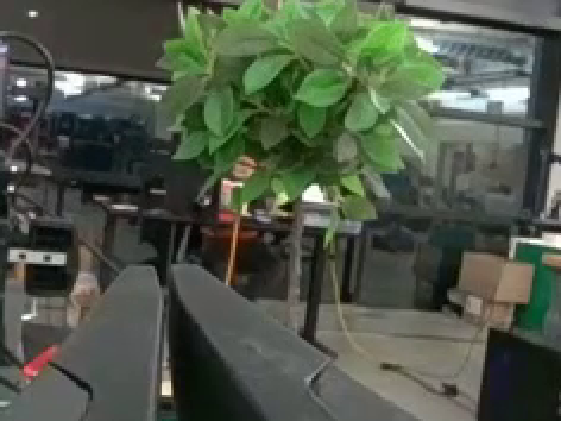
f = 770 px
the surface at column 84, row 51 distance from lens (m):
4.44
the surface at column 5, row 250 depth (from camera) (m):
0.57
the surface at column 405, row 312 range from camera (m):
5.58
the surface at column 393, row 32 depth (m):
0.57
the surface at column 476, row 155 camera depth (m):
5.58
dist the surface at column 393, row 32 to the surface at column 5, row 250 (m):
0.32
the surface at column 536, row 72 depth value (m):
5.70
